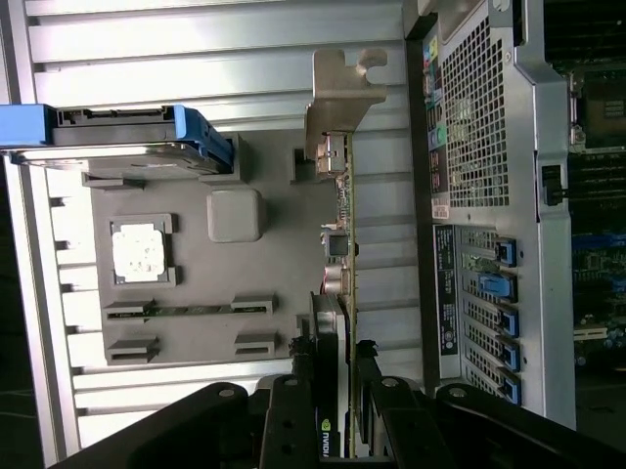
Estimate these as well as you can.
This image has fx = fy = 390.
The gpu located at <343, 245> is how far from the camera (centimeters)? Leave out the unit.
15.5

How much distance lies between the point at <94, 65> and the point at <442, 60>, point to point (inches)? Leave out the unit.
11.8

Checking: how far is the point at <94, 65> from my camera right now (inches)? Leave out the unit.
13.5

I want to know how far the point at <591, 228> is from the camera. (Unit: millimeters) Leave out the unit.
342

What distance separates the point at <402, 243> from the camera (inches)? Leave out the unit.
14.1

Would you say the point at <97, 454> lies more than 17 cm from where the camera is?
no

